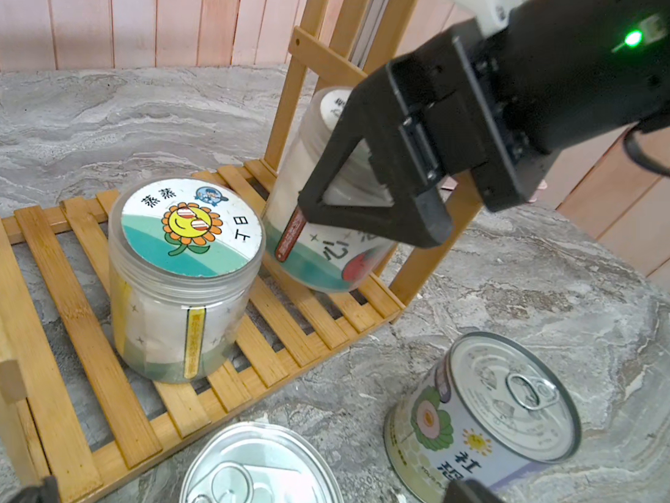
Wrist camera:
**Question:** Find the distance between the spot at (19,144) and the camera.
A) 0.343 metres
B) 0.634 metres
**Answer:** A

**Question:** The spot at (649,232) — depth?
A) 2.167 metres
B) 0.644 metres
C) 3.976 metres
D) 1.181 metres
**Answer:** B

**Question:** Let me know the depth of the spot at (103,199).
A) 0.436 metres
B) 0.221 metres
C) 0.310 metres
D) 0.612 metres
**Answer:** C

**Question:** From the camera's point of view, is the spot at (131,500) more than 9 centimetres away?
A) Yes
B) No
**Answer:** A

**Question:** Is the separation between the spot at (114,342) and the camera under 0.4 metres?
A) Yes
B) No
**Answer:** A

